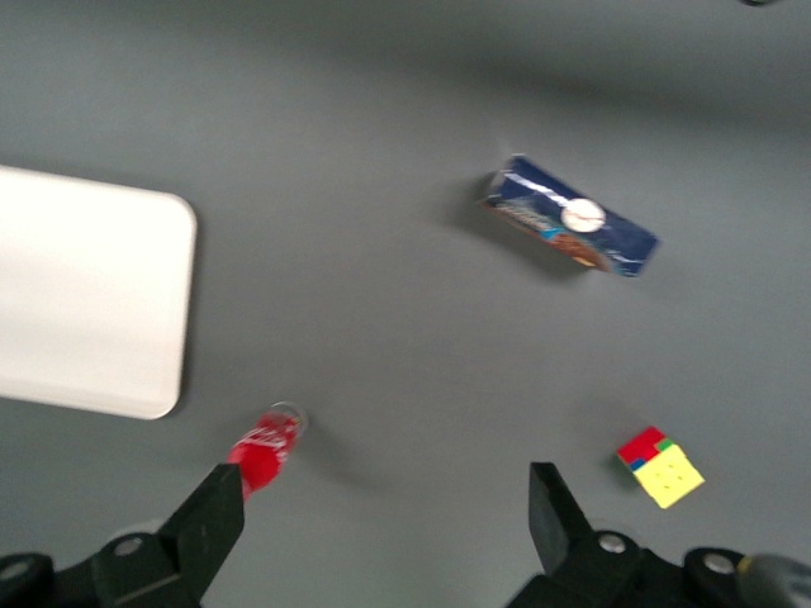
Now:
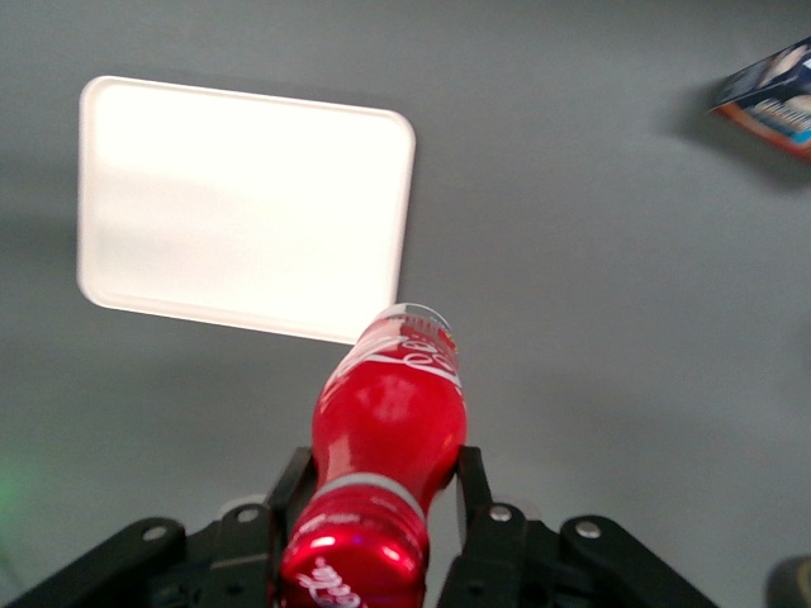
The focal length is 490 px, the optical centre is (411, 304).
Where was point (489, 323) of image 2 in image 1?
[276, 397]
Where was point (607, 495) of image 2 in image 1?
[398, 565]
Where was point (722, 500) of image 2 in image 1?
[508, 570]
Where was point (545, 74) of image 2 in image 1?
[321, 164]
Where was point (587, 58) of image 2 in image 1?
[359, 151]
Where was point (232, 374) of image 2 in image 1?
[25, 442]
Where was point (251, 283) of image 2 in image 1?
[43, 354]
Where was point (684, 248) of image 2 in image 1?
[459, 330]
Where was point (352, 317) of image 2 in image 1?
[143, 389]
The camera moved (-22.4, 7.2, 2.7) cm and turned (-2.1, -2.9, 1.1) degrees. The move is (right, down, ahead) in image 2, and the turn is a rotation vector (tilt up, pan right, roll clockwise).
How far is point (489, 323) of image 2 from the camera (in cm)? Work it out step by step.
Same point in image 1: (276, 397)
Lens distortion: small
With the camera's turn undone = (276, 397) rotated by (2.1, 2.9, -1.1) degrees = (305, 380)
Disparity in x = 305 - 489 = -184 px
Pixels from centre = 305 - 411 = -106 px
Depth = (focal length * move right - pixels from centre * move ahead) / disparity = (490 * (-22.4) - (-106) * 2.7) / (-184) = (-10976 - (-286.2)) / (-184) = -10689.8 / (-184) = 58.1 cm
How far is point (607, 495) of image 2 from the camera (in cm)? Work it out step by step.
Same point in image 1: (398, 565)
Lens distortion: small
With the camera's turn undone = (398, 565) rotated by (2.1, 2.9, -1.1) degrees = (428, 542)
Disparity in x = 428 - 607 = -179 px
Pixels from centre = 428 - 411 = 17 px
Depth = (focal length * move right - pixels from centre * move ahead) / disparity = (490 * (-22.4) - 17 * 2.7) / (-179) = (-10976 - 45.9) / (-179) = -11021.9 / (-179) = 61.6 cm
